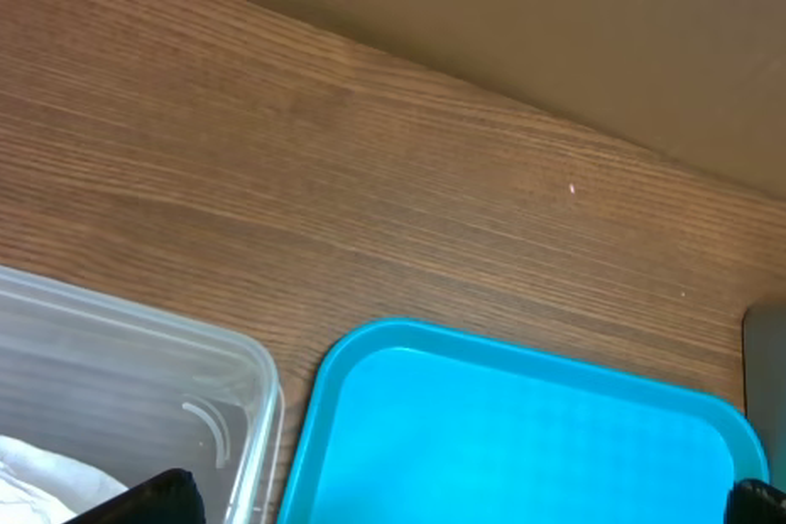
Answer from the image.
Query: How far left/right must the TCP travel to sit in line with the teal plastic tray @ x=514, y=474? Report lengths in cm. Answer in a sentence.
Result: To be in line with the teal plastic tray, the fingertips should slide 3.1 cm right.
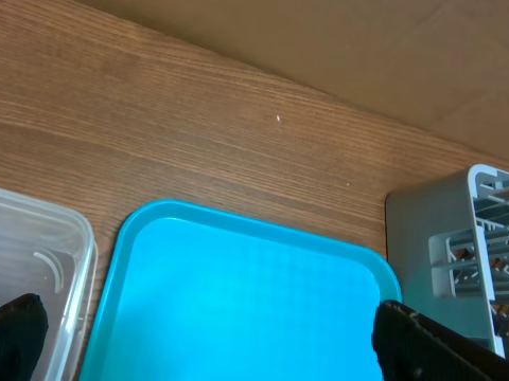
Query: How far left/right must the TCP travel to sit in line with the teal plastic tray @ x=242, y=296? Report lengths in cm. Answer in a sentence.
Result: To be in line with the teal plastic tray, the fingertips should slide 3.1 cm right.
